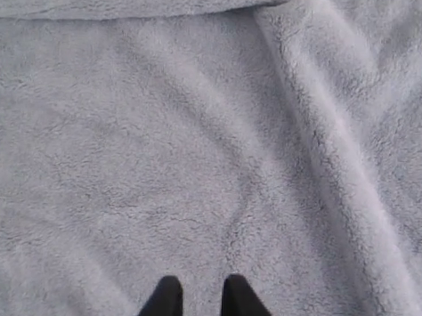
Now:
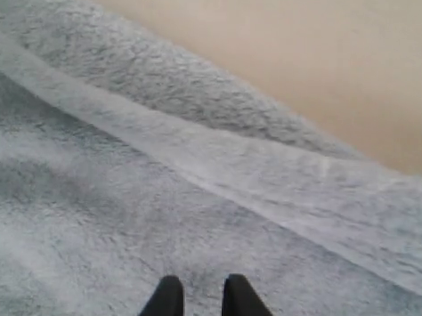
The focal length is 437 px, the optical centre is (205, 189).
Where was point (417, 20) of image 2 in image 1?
out of view
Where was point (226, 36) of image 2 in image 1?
out of view
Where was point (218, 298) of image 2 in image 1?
[40, 80]
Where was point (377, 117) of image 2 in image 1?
out of view
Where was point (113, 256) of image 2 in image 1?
out of view
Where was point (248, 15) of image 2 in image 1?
out of view
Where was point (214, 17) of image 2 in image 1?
out of view
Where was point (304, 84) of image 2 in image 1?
out of view
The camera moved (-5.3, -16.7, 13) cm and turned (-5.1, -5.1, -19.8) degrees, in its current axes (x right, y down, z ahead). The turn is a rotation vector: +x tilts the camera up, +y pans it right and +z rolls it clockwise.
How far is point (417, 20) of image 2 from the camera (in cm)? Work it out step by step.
In image 1: out of view, so can't triangulate
Depth ≈ 16.1 cm
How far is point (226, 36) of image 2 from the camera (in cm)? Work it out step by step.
In image 1: out of view, so can't triangulate
Depth ≈ 17.5 cm
